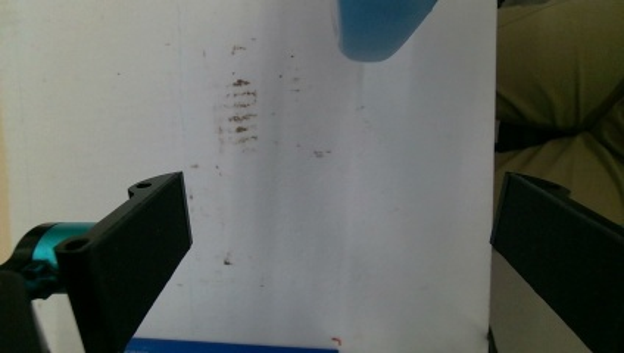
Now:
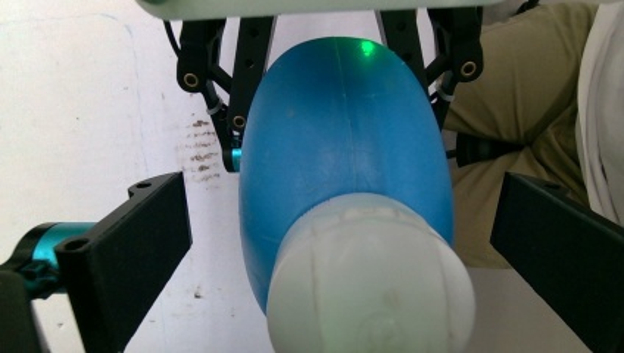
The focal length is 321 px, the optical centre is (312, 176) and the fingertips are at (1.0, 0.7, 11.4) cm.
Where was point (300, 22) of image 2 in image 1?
out of view
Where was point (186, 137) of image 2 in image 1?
[225, 97]
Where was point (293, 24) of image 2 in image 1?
out of view
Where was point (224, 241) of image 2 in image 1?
[257, 207]
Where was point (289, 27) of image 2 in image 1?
out of view
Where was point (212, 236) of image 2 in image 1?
[246, 200]
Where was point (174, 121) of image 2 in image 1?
[214, 79]
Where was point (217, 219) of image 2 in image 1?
[251, 184]
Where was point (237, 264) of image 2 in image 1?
[269, 232]
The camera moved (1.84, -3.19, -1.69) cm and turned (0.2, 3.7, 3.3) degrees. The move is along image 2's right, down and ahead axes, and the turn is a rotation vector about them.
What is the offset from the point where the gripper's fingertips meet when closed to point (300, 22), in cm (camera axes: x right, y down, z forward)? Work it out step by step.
Match in image 1: out of view, so can't triangulate
Estimated depth ≈ 31.6 cm
Right of the camera ≈ -1.1 cm
Down from the camera ≈ -15.3 cm
Offset = (right, down, depth) - fingertips = (-1.1, -15.3, 31.6) - (1.0, 0.7, 11.4) = (-2.1, -16.0, 20.2) cm
Is that point where the fingertips would close? no
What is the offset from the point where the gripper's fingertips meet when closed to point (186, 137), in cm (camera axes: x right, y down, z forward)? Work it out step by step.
Match in image 1: (225, 97)
Lens distortion: small
Corrected for the turn = (225, 97) rotated by (-0.2, -3.7, -3.3) degrees = (198, 102)
Parallax in y = 102 - 137 = -35 px
Pixels from centre = 102 - 176 = -74 px
Depth = (focal length × move down - pixels from centre × move ahead) / parallax = (321 × (-3.19) - (-74) × (-1.69)) / (-35) = (-1023.99 - 125.06) / (-35) = -1149.05 / (-35) = 32.8 cm
Right of the camera = (x - centre x) × depth / focal length = (186 - 312) × 32.8 / 321 = -12.9 cm
Down from the camera = (y - centre y) × depth / focal length = (137 - 176) × 32.8 / 321 = -4.0 cm
Offset = (right, down, depth) - fingertips = (-12.9, -4.0, 32.8) - (1.0, 0.7, 11.4) = (-13.9, -4.7, 21.4) cm
Is that point where the fingertips would close? no
